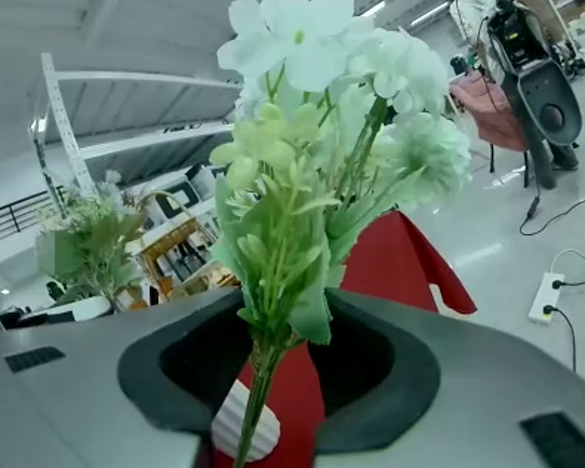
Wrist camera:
The distance between the lens and the spot at pixel column 111, row 30 is 1105 mm.
Measured point to point, the spot at pixel column 139, row 30 and the spot at pixel column 393, row 196 are 2707 mm apart.
In camera coordinates, the spot at pixel column 222, row 134 has a depth of 1452 mm.
The range from the camera to the spot at pixel column 393, row 196 is 109 mm.
From the look of it, the spot at pixel column 299, row 126 is 81 mm from the camera.
